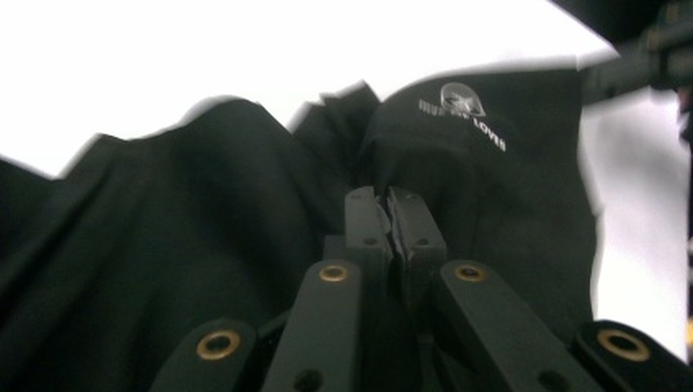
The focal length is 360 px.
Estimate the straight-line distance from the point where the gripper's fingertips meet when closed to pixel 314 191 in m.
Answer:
0.047

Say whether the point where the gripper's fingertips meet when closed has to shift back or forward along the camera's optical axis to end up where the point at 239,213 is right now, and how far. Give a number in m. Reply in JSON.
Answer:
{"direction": "forward", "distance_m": 0.021}

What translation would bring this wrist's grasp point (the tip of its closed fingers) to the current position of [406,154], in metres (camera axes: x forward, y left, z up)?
(0.022, -0.013, 0.024)

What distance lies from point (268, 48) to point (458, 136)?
116 millimetres

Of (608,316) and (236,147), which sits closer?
(236,147)

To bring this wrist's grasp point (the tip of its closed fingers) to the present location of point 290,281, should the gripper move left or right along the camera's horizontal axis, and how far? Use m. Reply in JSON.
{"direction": "left", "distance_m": 0.029}

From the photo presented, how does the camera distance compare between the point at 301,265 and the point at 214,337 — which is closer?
the point at 214,337

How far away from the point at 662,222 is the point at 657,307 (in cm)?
8.0

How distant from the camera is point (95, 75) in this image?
15.0 centimetres

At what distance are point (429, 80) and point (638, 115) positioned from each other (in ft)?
0.909

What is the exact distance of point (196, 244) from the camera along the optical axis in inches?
4.81

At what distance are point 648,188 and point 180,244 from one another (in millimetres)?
325

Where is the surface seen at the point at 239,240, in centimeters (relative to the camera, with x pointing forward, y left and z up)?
(12.8, 3.9, -1.6)

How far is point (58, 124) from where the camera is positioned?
0.435 ft

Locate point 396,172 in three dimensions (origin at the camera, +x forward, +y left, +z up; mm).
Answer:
(134, -19, 9)

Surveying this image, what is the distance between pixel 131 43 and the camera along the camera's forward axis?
16.5 centimetres

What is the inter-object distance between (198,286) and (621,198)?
11.05 inches

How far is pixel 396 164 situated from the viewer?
0.442ft

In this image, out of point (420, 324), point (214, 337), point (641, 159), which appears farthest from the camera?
point (641, 159)

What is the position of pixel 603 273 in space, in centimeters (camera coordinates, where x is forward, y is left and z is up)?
(20.4, -14.9, -4.5)

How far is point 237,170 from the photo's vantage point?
14.3 cm

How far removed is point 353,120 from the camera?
17.9cm

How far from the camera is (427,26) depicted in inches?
10.57

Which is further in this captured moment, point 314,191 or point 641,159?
point 641,159

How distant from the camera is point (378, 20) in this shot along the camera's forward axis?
0.249m

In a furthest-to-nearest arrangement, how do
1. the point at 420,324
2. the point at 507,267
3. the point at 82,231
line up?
1. the point at 507,267
2. the point at 82,231
3. the point at 420,324

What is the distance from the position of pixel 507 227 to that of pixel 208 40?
0.171 meters
